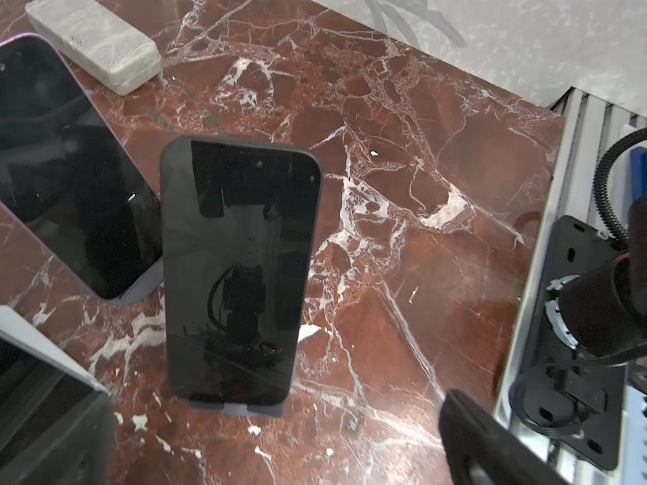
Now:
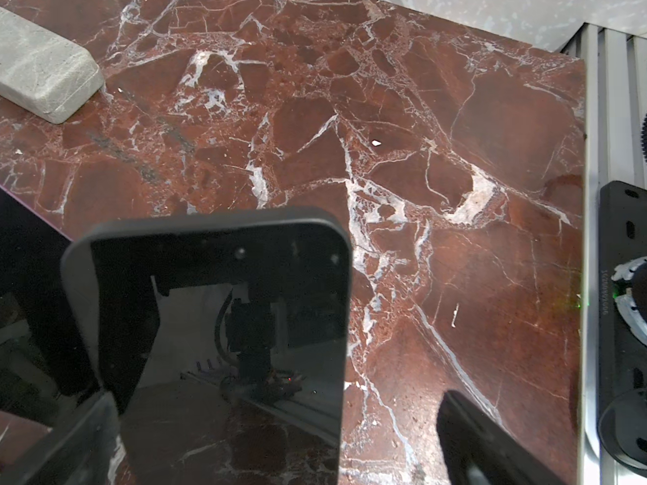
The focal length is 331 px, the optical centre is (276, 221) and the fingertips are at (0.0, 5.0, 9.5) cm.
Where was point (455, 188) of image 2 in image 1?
[432, 199]
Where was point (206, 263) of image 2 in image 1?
[240, 167]
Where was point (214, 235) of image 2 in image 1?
[247, 149]
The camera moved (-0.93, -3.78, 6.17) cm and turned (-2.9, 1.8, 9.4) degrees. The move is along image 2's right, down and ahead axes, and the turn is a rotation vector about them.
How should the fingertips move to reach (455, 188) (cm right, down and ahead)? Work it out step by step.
Same point in image 1: (432, 199)
Lens distortion: small
With the camera's turn undone = (432, 199) rotated by (2.9, -1.8, -9.4) degrees = (414, 158)
Shift in x = 414 - 455 = -41 px
Pixels from centre = 414 - 276 = 138 px
Depth = (focal length * move right - pixels from centre * move ahead) / shift = (331 * (-0.93) - 138 * 6.17) / (-41) = (-307.83 - 851.46) / (-41) = -1159.29 / (-41) = 28.3 cm
Right of the camera = (x - centre x) * depth / focal length = (455 - 276) * 28.3 / 331 = 15.3 cm
Down from the camera = (y - centre y) * depth / focal length = (188 - 221) * 28.3 / 331 = -2.8 cm
Offset = (right, down, depth) - fingertips = (15.3, -2.8, 28.3) - (0.0, 5.0, 9.5) = (15.3, -7.8, 18.8) cm
If I closed now, would that point be between the fingertips? no
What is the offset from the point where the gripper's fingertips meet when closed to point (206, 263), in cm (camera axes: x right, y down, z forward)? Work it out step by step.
Same point in image 1: (240, 167)
Lens distortion: small
With the camera's turn undone = (240, 167) rotated by (2.9, -1.8, -9.4) degrees = (219, 157)
Shift in y = 157 - 263 = -106 px
Pixels from centre = 157 - 221 = -64 px
Depth = (focal length * move down - pixels from centre * move ahead) / shift = (331 * (-3.78) - (-64) * 6.17) / (-106) = (-1251.18 - (-394.88)) / (-106) = -856.3 / (-106) = 8.1 cm
Right of the camera = (x - centre x) * depth / focal length = (206 - 276) * 8.1 / 331 = -1.7 cm
Down from the camera = (y - centre y) * depth / focal length = (263 - 221) * 8.1 / 331 = 1.0 cm
Offset = (right, down, depth) - fingertips = (-1.7, 1.0, 8.1) - (0.0, 5.0, 9.5) = (-1.7, -4.0, -1.4) cm
If I closed now, would that point be between the fingertips? no
